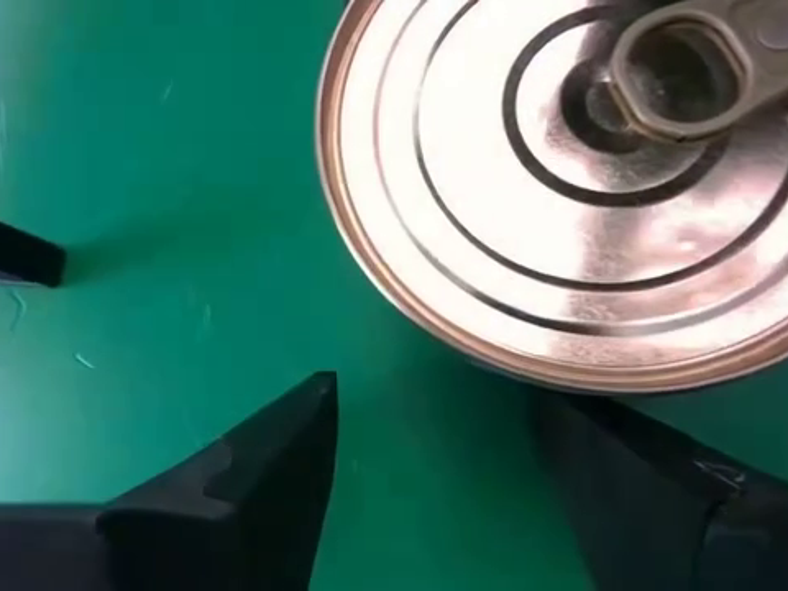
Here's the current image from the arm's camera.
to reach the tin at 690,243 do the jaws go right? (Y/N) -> Y
